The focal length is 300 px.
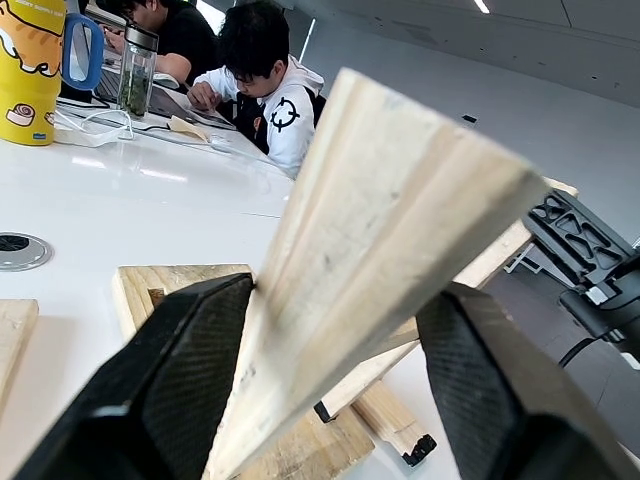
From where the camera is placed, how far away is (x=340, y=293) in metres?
0.074

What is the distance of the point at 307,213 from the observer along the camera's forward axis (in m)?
0.084

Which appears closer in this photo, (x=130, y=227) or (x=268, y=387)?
(x=268, y=387)

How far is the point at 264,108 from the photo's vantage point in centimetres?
101.5

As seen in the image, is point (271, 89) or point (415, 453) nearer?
point (415, 453)

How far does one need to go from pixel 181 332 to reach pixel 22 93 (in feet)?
1.779

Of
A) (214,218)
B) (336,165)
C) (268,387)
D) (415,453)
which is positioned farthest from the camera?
(214,218)

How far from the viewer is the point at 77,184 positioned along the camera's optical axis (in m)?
0.392

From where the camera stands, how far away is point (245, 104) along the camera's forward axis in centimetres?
110.7

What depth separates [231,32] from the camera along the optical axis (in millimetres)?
836

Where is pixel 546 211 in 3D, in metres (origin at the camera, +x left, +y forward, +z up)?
(-0.123, 0.171, 0.029)

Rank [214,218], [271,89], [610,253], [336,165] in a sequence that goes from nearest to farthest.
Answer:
[336,165], [610,253], [214,218], [271,89]

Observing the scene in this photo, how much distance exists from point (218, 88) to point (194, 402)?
133.6 centimetres

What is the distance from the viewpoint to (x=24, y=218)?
0.996 feet

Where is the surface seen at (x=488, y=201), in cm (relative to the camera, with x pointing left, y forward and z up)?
(-2.6, 4.8, 1.0)

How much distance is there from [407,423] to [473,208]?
25.4 centimetres

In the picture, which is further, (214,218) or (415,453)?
(214,218)

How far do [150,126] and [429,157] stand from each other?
0.823 m

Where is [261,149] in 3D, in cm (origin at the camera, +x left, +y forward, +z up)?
(22.8, 105.9, 39.5)

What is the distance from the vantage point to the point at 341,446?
0.725 ft

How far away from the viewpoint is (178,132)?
2.483 ft

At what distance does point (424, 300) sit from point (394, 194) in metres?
0.023
